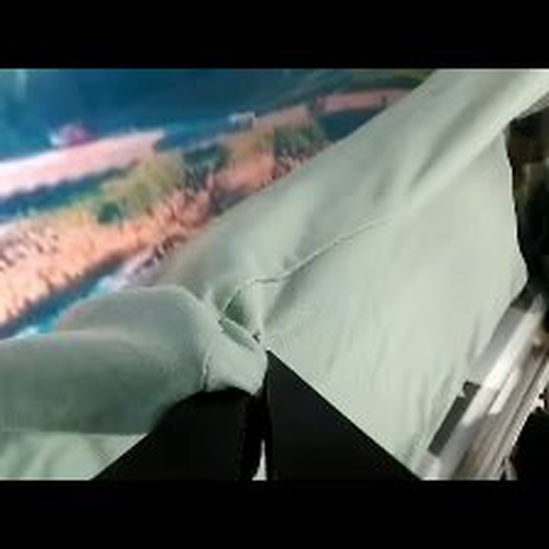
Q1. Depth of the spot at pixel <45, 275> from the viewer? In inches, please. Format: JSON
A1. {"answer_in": 11.9}

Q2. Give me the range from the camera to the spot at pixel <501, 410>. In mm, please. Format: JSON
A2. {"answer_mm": 768}

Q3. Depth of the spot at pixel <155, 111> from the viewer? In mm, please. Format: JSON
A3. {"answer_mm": 343}

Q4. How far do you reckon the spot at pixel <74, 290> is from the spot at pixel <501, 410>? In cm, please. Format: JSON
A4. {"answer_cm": 63.8}

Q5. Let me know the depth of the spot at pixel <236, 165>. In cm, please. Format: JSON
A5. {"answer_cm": 39.1}

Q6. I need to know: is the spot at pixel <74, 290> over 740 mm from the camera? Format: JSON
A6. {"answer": false}

